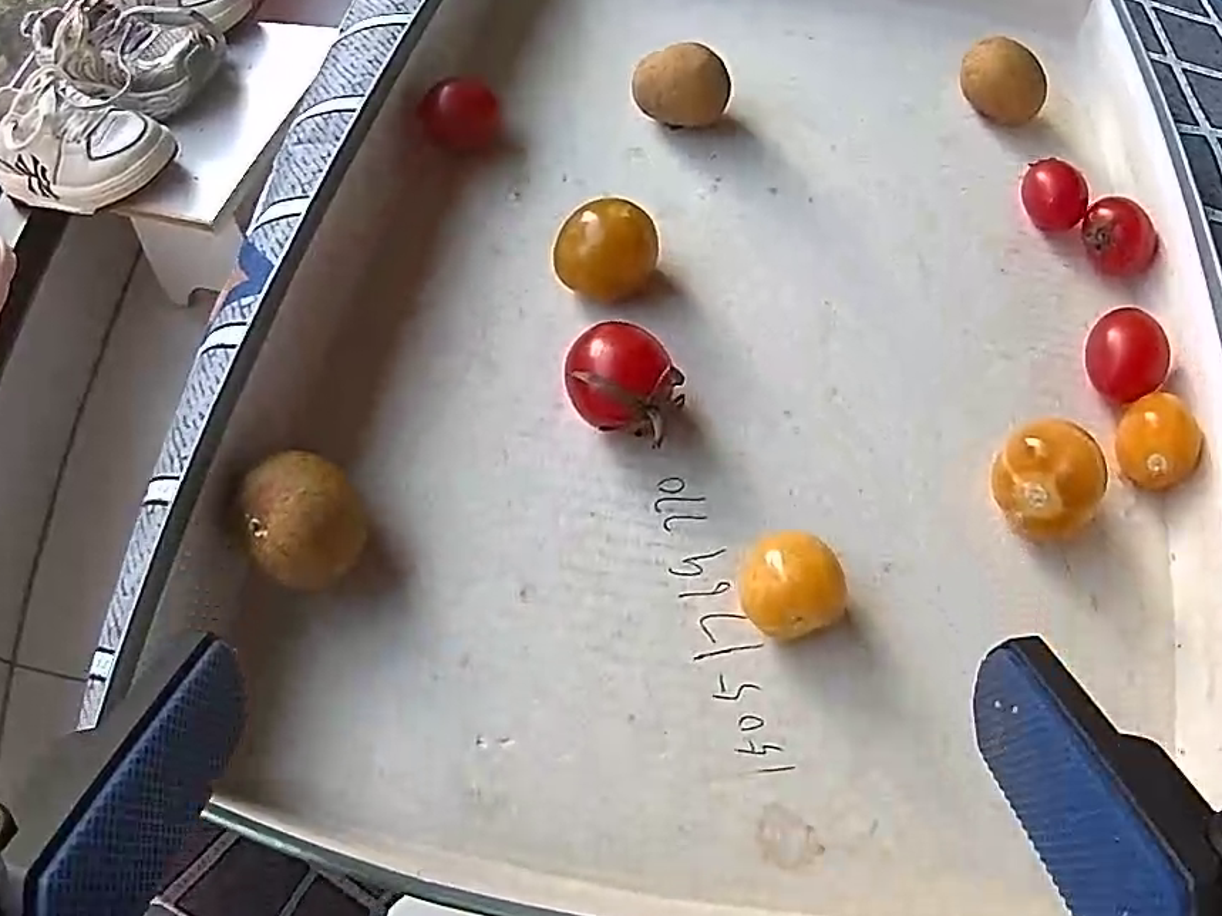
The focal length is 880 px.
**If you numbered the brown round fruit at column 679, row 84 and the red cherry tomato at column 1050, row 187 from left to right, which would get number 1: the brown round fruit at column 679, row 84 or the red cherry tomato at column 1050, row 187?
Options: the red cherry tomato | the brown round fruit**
the brown round fruit

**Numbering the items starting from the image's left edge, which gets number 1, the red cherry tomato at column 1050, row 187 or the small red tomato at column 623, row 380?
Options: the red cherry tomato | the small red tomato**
the small red tomato

